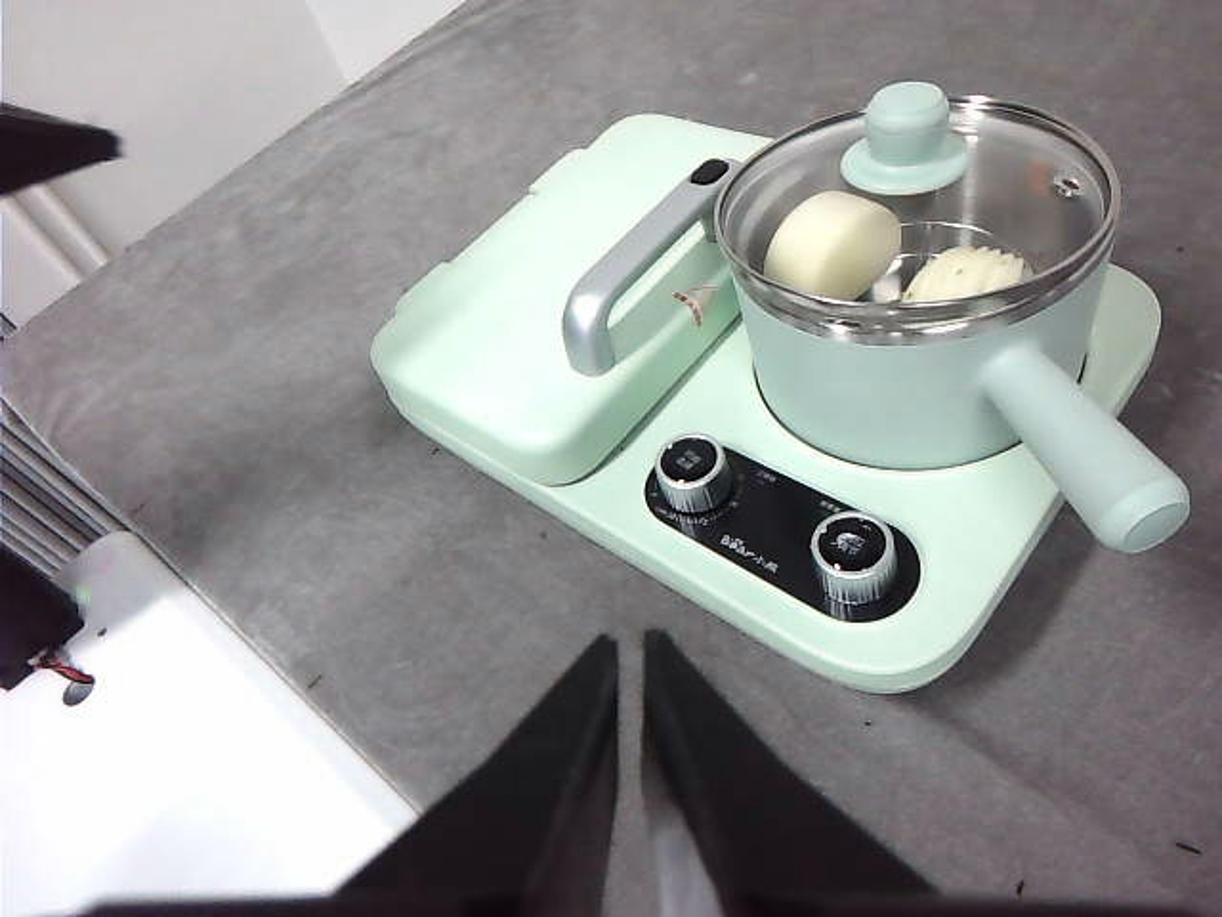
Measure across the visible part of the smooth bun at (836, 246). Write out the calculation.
Physical span ≈ 5.6 cm
Edge pixels: (781, 222), (887, 270)
Span in pixels = √((887 - 781)² + (270 - 222)²) = 116 px
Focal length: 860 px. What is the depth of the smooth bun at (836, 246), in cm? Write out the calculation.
Distance from the camera = focal length · physical span / span in pixels = 860 · 5.6 / 116 = 41.5 cm
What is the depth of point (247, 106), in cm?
140.1
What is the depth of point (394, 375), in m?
0.47
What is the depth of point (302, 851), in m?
0.40
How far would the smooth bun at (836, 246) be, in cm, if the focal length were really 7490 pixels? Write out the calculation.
Distance from the camera = focal length · physical span / span in pixels = 7490 · 5.6 / 116 = 361.6 cm
